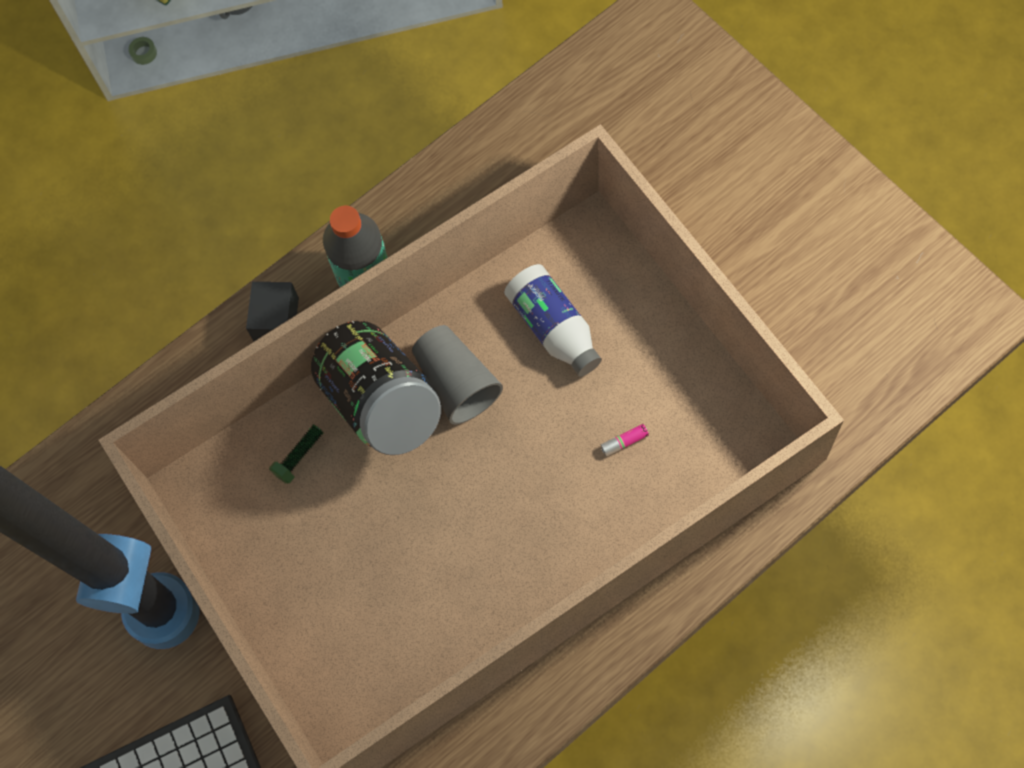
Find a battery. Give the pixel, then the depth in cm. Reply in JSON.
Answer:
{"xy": [624, 440], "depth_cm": 153.6}

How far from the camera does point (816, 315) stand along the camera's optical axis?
5.221ft

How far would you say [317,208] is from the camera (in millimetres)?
2706

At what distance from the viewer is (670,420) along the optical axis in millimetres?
1555

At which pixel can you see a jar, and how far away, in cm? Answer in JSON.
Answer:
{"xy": [375, 388], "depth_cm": 144.7}

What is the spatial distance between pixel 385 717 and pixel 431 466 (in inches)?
10.24

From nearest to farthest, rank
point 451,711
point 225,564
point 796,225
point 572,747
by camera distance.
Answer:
point 451,711 < point 225,564 < point 796,225 < point 572,747

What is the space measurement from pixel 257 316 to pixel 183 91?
1.36 metres

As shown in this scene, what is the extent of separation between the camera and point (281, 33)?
2.83 meters

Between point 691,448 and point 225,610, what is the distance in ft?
1.64

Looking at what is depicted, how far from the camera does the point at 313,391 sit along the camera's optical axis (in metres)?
1.59

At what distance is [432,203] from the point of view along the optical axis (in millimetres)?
1667

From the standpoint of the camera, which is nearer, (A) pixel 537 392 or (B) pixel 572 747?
(A) pixel 537 392

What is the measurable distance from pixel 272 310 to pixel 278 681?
1.274ft

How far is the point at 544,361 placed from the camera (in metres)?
1.59

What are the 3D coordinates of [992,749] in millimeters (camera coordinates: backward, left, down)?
(-2298, -739, 562)

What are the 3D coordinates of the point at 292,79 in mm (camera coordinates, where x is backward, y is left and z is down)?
(-2808, 412, -572)

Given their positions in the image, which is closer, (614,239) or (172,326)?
(614,239)

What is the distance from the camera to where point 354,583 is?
1513 mm
